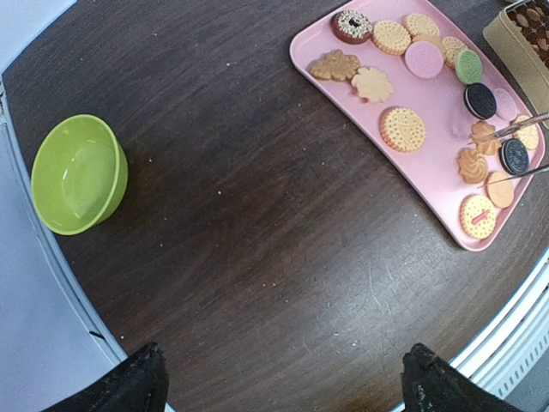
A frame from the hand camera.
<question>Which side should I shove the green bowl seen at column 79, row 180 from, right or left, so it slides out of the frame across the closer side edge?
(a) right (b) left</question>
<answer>a</answer>
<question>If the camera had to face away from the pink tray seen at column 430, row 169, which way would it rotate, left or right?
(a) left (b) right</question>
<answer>a</answer>
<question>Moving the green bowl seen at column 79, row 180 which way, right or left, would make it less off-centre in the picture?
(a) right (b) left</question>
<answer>a</answer>
